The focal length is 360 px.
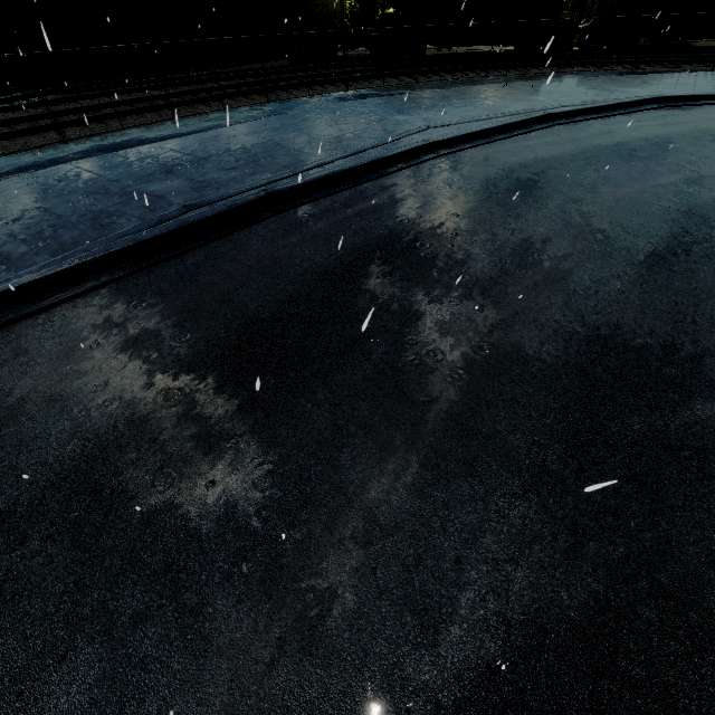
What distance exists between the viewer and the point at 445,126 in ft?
35.7

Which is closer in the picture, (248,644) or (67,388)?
(248,644)

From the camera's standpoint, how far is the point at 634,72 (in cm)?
2006

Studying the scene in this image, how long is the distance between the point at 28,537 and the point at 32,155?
1223 cm

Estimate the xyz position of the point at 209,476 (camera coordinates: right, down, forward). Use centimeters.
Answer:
(-133, 107, 320)

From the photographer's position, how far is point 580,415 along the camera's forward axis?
357 cm

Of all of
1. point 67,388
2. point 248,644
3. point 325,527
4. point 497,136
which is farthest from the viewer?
point 497,136

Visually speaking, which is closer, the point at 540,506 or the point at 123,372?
the point at 540,506

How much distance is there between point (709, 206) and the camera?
22.9 feet

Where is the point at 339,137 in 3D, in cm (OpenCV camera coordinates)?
(-53, -626, 1020)

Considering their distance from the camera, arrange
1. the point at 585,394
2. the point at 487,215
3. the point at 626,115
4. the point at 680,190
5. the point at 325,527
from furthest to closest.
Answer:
the point at 626,115
the point at 680,190
the point at 487,215
the point at 585,394
the point at 325,527

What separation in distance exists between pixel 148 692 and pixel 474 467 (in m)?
2.76

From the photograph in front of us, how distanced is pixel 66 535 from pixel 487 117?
1406 centimetres

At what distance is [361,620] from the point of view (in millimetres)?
2428

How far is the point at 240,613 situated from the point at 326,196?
24.5 feet

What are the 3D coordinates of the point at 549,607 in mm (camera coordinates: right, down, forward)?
(1316, 1715, 2455)

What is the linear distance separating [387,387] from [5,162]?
12906 millimetres

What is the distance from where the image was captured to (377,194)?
779 cm

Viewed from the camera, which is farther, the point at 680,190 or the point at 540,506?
the point at 680,190

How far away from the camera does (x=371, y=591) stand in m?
2.55

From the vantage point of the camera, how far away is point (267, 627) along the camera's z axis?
241cm

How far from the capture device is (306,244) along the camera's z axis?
20.6 feet

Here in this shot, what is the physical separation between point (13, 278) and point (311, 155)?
673 cm
